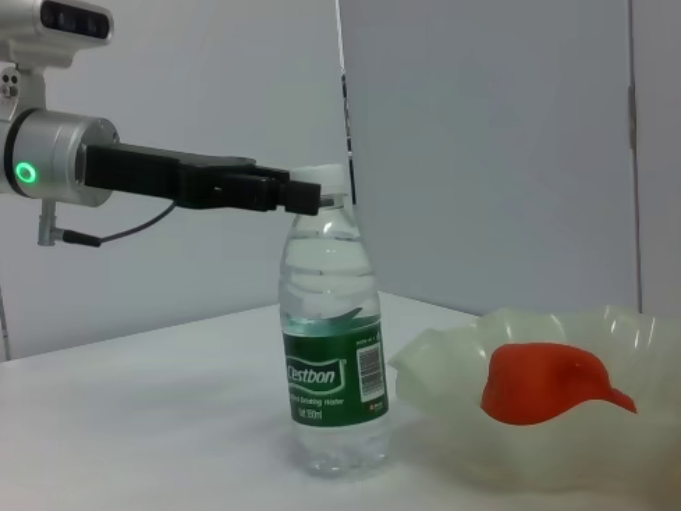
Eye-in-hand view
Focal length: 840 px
depth at the bottle @ (332,347) - 47.5cm
distance camera to point (25,70) - 50.4cm
lens-to-fruit plate @ (561,439) distance - 42.9cm
depth to point (87,295) - 88.4cm
point (240,113) distance to camera - 93.6cm
